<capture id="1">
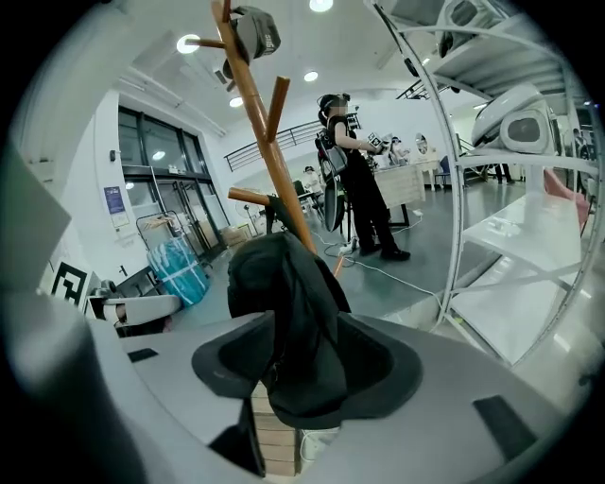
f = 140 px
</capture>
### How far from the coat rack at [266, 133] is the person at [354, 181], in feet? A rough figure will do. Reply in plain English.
Straight-line distance, the person at [354, 181] to the coat rack at [266, 133]: 3 ft.

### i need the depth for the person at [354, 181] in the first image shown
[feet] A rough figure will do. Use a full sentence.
The camera is separated from the person at [354, 181] in the first image shown by 3 ft.

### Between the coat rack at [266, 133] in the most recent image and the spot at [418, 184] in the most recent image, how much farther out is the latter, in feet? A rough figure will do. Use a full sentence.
Relative to the camera, the spot at [418, 184] in the most recent image is deeper than the coat rack at [266, 133] in the most recent image by 4 ft.

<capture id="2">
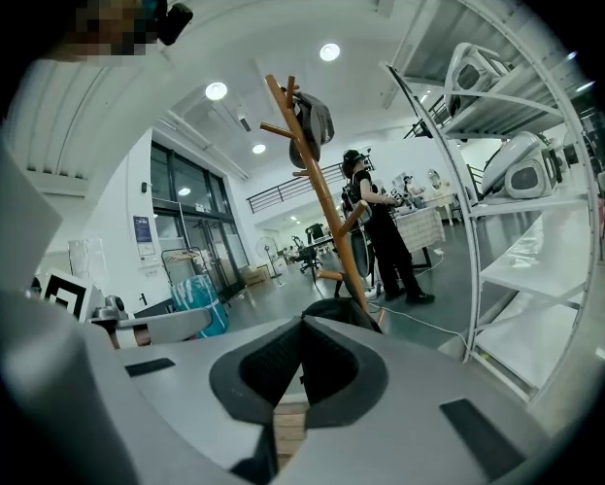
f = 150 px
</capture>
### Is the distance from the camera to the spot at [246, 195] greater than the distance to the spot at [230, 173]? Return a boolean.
True

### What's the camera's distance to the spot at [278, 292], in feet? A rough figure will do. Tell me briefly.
The scene depth at the spot at [278, 292] is 10 ft.

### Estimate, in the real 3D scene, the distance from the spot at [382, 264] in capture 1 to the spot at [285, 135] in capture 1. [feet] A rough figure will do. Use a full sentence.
Measured point to point, the spot at [382, 264] in capture 1 and the spot at [285, 135] in capture 1 are 21 ft apart.

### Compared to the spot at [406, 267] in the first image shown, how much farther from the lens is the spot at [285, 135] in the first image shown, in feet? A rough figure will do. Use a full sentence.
Taking the spot at [406, 267] in the first image shown as the reference, the spot at [285, 135] in the first image shown is farther away by 14 ft.

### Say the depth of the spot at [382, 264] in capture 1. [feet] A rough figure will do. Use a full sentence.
The estimated depth of the spot at [382, 264] in capture 1 from the camera is 4 ft.

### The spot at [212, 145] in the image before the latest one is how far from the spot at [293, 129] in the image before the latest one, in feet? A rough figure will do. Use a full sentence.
The actual distance between the spot at [293, 129] in the image before the latest one and the spot at [212, 145] in the image before the latest one is close to 11 ft.

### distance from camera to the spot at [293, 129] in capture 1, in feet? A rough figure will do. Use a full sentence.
As far as I can tell, the spot at [293, 129] in capture 1 is 17 ft from the camera.

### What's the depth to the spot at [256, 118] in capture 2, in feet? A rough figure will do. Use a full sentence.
The spot at [256, 118] in capture 2 sits 13 ft from the camera.

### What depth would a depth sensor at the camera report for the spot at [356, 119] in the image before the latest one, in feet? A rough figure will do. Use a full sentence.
The camera is separated from the spot at [356, 119] in the image before the latest one by 15 ft.

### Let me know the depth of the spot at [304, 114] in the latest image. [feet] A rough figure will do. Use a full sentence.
The spot at [304, 114] in the latest image lies at roughly 1 ft from the camera.

